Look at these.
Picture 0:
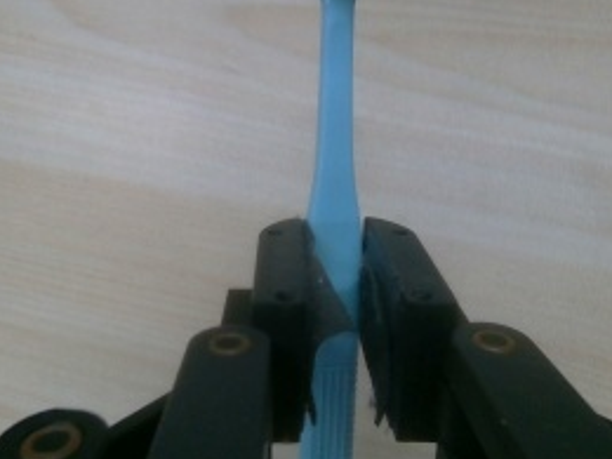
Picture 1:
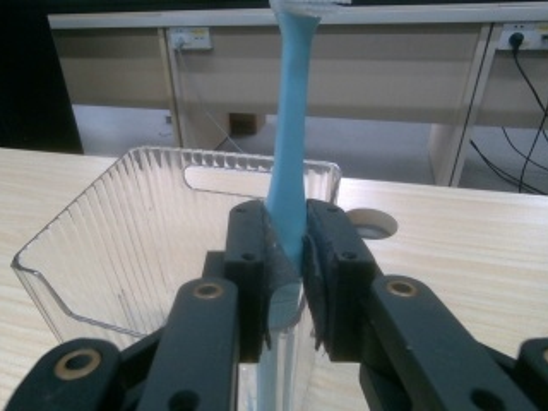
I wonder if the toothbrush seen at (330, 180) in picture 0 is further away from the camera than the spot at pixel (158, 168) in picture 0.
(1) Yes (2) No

(2) No

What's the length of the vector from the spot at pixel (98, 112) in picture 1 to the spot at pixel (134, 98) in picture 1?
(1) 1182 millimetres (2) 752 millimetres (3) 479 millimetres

(1) 1182 millimetres

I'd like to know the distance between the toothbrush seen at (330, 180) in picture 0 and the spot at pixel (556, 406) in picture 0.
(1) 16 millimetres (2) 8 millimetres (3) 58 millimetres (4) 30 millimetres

(3) 58 millimetres

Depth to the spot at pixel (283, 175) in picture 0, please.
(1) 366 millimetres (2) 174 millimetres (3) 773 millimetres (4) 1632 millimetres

(2) 174 millimetres

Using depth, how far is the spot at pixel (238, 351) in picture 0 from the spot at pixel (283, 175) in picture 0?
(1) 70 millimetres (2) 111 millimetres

(2) 111 millimetres

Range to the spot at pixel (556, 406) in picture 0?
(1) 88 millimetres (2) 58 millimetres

(2) 58 millimetres

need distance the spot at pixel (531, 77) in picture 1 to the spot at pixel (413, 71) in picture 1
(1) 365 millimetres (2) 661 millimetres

(1) 365 millimetres

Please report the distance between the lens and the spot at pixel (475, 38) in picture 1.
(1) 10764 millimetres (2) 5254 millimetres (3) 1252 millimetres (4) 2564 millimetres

(3) 1252 millimetres

